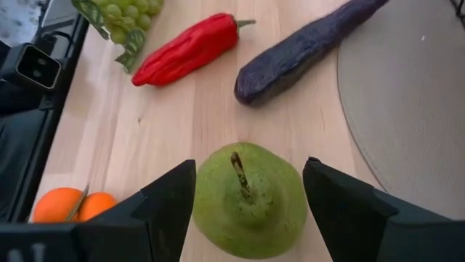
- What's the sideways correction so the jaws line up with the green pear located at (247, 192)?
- Left 0.004 m.
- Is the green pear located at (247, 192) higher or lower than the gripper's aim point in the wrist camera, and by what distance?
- Down 0.004 m.
